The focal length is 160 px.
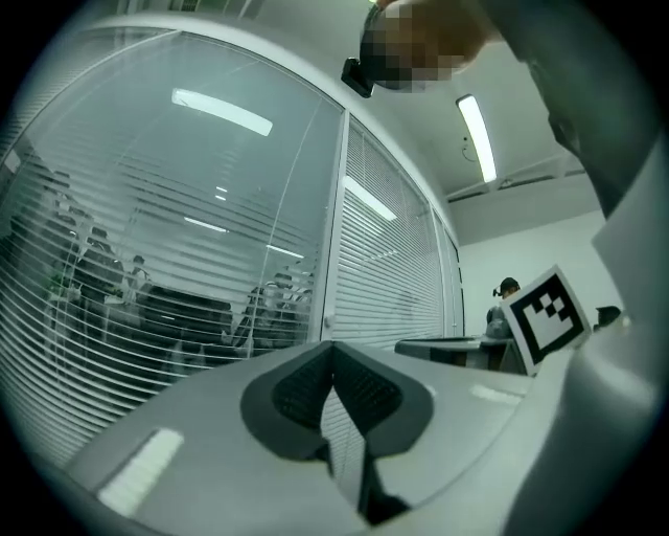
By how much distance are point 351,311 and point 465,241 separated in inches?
80.01

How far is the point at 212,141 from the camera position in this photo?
0.848 feet

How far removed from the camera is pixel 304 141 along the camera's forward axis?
0.442m

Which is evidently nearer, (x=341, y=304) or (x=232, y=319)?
(x=232, y=319)

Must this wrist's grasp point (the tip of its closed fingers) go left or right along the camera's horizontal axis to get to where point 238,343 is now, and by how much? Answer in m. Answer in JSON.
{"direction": "left", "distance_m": 0.194}

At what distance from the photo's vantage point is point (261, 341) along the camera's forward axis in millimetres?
286

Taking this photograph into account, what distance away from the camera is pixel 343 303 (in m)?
0.430

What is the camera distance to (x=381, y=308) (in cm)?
53.0

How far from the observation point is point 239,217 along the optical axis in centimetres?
29.8

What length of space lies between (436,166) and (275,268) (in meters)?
2.131

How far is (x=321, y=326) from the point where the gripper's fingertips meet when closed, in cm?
28.2

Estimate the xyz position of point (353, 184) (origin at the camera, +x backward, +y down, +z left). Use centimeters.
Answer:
(-55.3, -30.7, -6.7)

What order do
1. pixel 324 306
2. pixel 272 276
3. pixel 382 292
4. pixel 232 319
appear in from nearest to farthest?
pixel 232 319 → pixel 272 276 → pixel 324 306 → pixel 382 292

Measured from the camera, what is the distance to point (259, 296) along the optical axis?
0.301 meters

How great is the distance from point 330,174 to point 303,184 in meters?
0.133

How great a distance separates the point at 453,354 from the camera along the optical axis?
10.9 centimetres

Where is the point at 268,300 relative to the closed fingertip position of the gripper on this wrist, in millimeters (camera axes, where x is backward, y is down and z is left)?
(-201, 19, 149)

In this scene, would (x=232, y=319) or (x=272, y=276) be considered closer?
(x=232, y=319)

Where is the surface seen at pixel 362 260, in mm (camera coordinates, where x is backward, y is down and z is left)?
(-508, -21, -85)

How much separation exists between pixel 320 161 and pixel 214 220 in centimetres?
38.5

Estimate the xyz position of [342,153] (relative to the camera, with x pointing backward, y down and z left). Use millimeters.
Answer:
(-539, -442, -25)

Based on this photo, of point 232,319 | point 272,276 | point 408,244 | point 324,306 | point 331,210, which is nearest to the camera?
point 232,319

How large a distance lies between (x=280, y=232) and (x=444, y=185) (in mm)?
2280

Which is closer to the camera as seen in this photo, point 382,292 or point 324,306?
point 324,306

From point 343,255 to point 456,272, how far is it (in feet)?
5.289

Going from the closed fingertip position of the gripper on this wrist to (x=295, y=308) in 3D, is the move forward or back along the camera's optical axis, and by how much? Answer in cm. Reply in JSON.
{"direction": "forward", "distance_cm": 23.6}

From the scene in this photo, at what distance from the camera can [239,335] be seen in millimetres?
262
